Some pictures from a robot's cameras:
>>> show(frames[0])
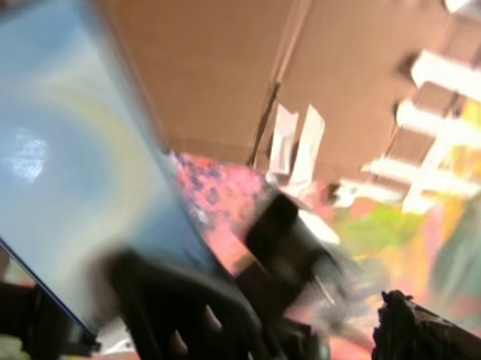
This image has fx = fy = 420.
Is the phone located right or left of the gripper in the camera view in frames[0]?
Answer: Left
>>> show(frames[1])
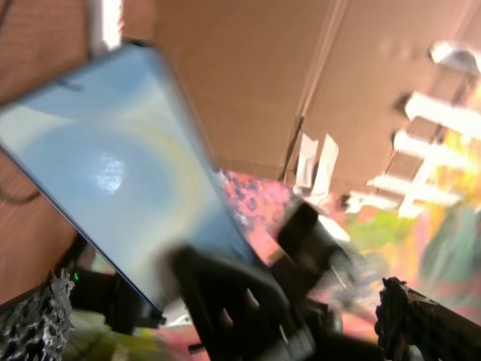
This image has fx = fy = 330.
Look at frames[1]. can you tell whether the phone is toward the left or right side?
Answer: Left
